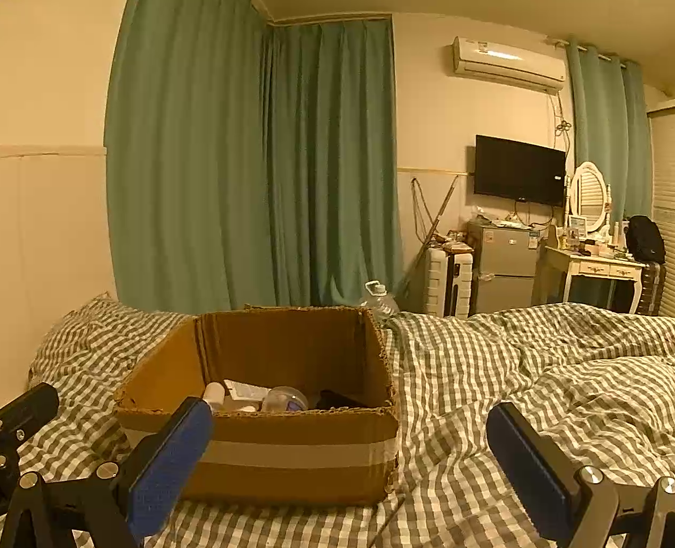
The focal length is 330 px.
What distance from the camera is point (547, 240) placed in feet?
6.710

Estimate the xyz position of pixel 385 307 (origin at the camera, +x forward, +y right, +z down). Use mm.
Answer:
(1806, 264, 185)

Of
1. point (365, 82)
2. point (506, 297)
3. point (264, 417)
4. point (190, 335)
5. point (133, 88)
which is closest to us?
point (264, 417)

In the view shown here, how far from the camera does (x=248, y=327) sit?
0.465m

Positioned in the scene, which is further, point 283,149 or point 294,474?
point 283,149

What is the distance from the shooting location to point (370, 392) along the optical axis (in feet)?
1.325

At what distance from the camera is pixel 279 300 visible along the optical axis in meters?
2.486

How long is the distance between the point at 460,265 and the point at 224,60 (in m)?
1.828

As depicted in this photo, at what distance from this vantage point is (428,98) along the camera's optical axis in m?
2.092

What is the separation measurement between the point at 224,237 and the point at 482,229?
1.501 meters

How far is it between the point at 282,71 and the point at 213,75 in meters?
0.924

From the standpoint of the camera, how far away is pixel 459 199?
2192 millimetres

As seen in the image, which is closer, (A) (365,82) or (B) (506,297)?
(B) (506,297)

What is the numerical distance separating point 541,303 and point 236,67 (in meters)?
2.587

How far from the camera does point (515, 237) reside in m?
1.828

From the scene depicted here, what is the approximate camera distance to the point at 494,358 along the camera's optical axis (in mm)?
533

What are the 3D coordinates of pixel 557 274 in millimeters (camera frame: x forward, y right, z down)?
(1936, 1527, -32)

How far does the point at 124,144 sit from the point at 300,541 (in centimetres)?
122.3

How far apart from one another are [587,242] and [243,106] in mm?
2439

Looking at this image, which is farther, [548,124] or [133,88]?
[548,124]

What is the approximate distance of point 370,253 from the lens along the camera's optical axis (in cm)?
231.3

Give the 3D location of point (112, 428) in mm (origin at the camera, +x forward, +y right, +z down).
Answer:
(324, -299, 192)

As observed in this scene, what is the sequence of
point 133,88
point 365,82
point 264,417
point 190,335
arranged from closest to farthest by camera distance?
point 264,417, point 190,335, point 133,88, point 365,82
